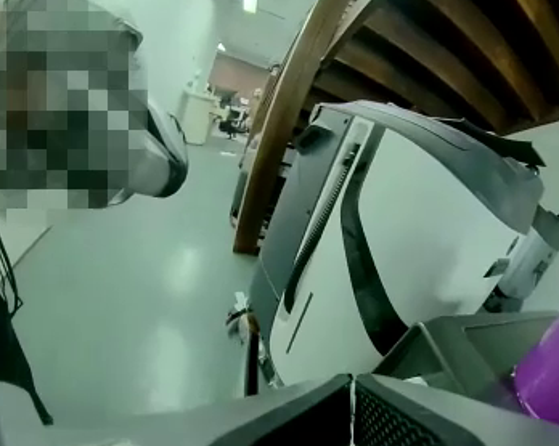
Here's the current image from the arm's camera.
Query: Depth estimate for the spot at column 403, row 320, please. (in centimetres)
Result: 40.6 centimetres
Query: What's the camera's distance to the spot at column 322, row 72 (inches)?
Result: 52.4 inches
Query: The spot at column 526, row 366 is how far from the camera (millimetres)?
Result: 119 millimetres
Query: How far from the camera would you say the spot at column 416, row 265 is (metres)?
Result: 0.387 metres
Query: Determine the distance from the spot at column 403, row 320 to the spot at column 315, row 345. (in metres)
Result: 0.253 metres
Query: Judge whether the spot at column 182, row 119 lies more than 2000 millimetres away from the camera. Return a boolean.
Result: true
